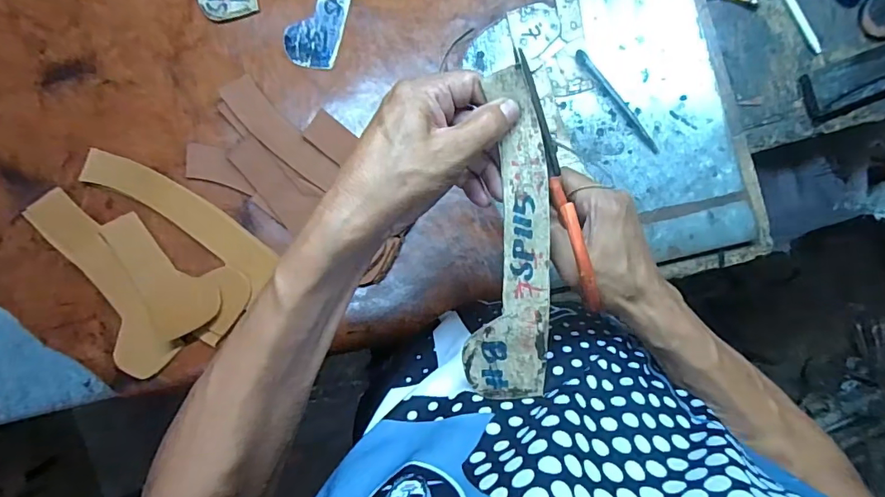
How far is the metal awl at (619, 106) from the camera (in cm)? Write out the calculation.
Edges: (576, 51), (658, 153)
Actual span ≈ 13.6 cm
Span in the image = √((658 - 576)² + (153 - 51)²) = 131 px
Focal length ≈ 490 px
Distance = focal length × actual span / span in the image = 490 × 13.6 / 131 = 50.9 cm
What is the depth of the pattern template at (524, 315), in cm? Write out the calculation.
Edges: (520, 66), (495, 399)
Actual span ≈ 21.3 cm
Span in the image = √((520 - 495)² + (399 - 66)²) = 334 px
Distance = focal length × actual span / span in the image = 490 × 21.3 / 334 = 31.2 cm
